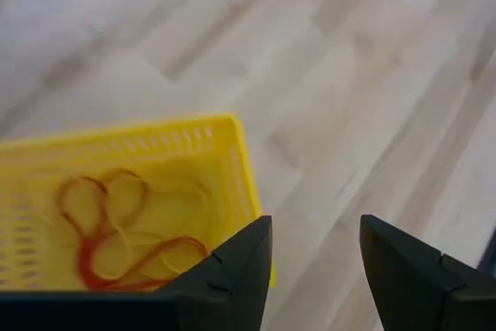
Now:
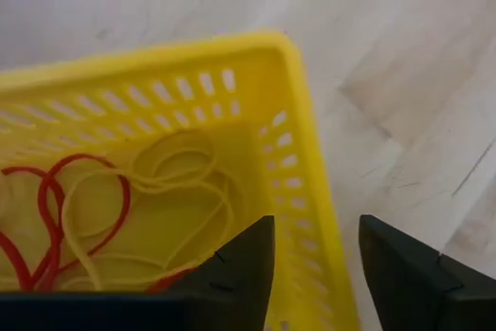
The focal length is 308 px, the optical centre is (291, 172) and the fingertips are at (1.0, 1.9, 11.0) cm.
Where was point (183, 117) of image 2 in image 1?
[180, 151]
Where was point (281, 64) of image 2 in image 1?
[233, 128]
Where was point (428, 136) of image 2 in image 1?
[318, 166]
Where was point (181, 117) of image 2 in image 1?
[179, 151]
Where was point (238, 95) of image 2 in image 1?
[212, 140]
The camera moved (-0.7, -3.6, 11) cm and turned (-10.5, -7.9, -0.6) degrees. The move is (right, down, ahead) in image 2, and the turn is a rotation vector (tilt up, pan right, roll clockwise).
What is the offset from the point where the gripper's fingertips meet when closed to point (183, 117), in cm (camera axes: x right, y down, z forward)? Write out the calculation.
Same point in image 1: (180, 151)
Lens distortion: small
Without the rotation = (180, 151) rotated by (10.5, 7.9, 0.6) degrees = (224, 94)
Parallax in x = 224 - 183 = 41 px
Pixels from centre = 224 - 291 = -67 px
Depth = (focal length * move right - pixels from centre * move ahead) / parallax = (308 * (-0.7) - (-67) * 11) / 41 = (-215.6 - (-737)) / 41 = 521.4 / 41 = 12.7 cm
Right of the camera = (x - centre x) * depth / focal length = (183 - 291) * 12.7 / 308 = -4.5 cm
Down from the camera = (y - centre y) * depth / focal length = (117 - 172) * 12.7 / 308 = -2.3 cm
Offset = (right, down, depth) - fingertips = (-4.5, -2.3, 12.7) - (1.0, 1.9, 11.0) = (-5.5, -4.2, 1.7) cm
Would the fingertips close on that exact spot? no
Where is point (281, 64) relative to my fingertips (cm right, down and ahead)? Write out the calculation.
Same point in image 1: (233, 128)
Lens distortion: small
Without the rotation = (233, 128) rotated by (10.5, 7.9, 0.6) degrees = (275, 69)
Parallax in x = 275 - 281 = -6 px, too small to triangulate
Estimated depth ≈ 9.1 cm
Right of the camera = (x - centre x) * depth / focal length = (281 - 291) * 9.1 / 308 = -0.3 cm
Down from the camera = (y - centre y) * depth / focal length = (64 - 172) * 9.1 / 308 = -3.2 cm
Offset = (right, down, depth) - fingertips = (-0.3, -3.2, 9.1) - (1.0, 1.9, 11.0) = (-1.3, -5.1, -1.9) cm
Would the fingertips close on that exact spot? no
